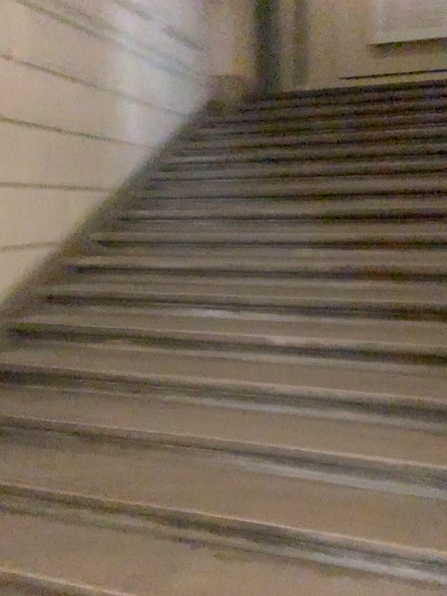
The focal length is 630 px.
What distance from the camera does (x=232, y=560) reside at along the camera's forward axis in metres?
2.07

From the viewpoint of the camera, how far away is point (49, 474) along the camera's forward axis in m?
2.46

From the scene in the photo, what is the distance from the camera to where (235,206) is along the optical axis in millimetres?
4268

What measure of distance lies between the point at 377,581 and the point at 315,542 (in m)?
0.22

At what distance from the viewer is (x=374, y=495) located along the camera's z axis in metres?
2.18

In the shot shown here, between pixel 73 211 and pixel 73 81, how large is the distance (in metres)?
0.83

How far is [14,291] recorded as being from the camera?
140 inches

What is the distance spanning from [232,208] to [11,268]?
1.48 meters

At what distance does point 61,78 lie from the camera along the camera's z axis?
402 centimetres

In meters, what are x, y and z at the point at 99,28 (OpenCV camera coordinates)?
(-0.86, -1.87, 4.48)

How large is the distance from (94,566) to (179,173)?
3428mm

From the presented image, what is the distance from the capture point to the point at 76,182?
4186 mm

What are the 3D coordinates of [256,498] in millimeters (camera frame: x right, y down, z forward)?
(117, 712, 2224)

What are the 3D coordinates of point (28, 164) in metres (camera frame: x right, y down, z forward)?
(-1.12, -0.77, 3.71)

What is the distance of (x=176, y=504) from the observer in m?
2.24

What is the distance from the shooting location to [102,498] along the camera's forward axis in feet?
7.64
